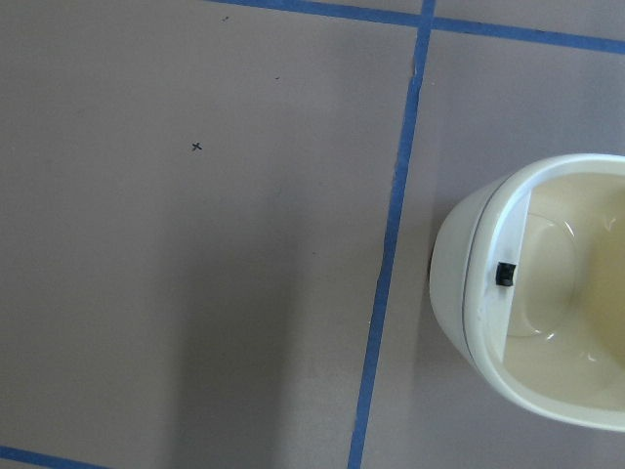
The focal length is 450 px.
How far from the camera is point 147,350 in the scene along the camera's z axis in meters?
0.36

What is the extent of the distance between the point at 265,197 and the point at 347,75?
116 millimetres

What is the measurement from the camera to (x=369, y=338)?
35.4cm

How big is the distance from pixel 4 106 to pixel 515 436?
0.49 metres

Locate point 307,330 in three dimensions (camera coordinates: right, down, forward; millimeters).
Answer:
(-5, 77, 357)

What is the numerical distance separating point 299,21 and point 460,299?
0.26 m

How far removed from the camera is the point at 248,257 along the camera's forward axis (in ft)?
1.18

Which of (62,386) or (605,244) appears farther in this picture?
(62,386)

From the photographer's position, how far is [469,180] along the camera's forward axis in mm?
350

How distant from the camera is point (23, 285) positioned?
37.1cm

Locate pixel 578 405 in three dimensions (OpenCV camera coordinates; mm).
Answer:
(138, 90, 234)

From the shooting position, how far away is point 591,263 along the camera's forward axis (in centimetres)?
33.4

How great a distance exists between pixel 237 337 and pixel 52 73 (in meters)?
0.27

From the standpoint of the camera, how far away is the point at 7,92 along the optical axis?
37.4cm

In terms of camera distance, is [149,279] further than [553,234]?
Yes

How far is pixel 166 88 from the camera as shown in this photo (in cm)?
36.6

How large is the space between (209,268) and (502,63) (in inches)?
11.04

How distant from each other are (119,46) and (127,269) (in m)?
0.18

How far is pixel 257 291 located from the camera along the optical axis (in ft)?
1.18

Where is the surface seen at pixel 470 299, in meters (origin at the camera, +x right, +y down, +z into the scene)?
(0.077, 0.033, 0.221)
